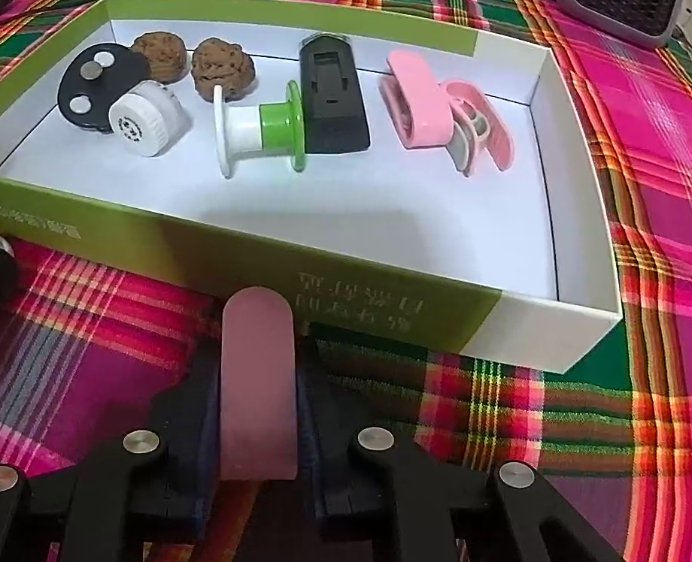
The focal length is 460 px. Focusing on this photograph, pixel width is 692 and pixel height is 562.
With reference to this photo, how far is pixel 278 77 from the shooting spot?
0.681 feet

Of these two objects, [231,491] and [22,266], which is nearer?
[231,491]

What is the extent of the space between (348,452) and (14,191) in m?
0.12

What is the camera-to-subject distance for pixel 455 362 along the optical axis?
0.14 m

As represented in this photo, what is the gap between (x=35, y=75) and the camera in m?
0.17

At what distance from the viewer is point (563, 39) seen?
280 mm

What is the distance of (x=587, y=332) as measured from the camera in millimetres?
114

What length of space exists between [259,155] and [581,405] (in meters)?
0.15

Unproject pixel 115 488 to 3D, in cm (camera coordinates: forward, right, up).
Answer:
(6.2, -3.5, -3.4)

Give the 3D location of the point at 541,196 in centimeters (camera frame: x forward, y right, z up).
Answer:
(17.7, 8.2, 3.2)

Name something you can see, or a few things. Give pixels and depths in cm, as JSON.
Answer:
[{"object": "pink clip", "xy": [443, 112], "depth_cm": 17.0}]

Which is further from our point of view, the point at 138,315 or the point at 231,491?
the point at 138,315

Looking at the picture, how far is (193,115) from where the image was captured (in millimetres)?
188

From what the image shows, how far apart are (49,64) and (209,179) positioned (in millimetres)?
111

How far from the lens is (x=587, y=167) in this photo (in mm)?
142

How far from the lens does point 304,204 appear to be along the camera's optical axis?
164 mm

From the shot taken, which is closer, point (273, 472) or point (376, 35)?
point (273, 472)

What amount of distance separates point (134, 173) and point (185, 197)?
0.03 meters
